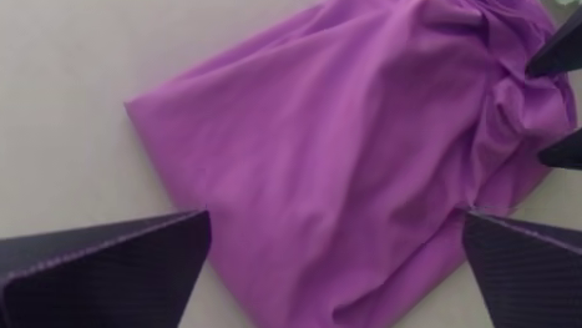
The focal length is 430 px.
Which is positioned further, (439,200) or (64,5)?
(439,200)

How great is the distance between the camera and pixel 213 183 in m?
0.228

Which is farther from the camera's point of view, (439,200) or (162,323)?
(439,200)

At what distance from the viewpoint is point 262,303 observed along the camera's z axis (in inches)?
8.67

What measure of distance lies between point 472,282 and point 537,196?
0.358 ft

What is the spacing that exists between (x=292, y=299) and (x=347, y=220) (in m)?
0.054

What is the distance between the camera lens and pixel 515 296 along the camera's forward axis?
80mm

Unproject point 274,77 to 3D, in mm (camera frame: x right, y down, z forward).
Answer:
(-10, -50, 250)

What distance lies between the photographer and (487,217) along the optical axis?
9.3 centimetres

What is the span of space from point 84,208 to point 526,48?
316 mm

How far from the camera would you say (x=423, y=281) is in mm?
273

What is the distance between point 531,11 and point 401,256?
0.215 meters

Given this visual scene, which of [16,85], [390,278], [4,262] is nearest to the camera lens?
[4,262]

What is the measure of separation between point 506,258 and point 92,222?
19.6cm

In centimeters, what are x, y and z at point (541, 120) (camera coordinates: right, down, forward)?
(18.1, -2.8, 27.4)

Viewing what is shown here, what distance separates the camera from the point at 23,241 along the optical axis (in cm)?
6.3

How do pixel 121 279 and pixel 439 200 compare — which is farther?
pixel 439 200

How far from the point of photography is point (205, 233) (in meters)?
0.110

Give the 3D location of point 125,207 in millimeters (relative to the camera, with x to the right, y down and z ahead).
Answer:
(-88, 25, 216)

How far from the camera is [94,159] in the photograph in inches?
8.42

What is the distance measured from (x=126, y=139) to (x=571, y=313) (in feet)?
0.708

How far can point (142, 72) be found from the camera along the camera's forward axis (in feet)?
0.755

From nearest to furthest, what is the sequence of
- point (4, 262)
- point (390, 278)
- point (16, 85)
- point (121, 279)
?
point (4, 262)
point (121, 279)
point (16, 85)
point (390, 278)
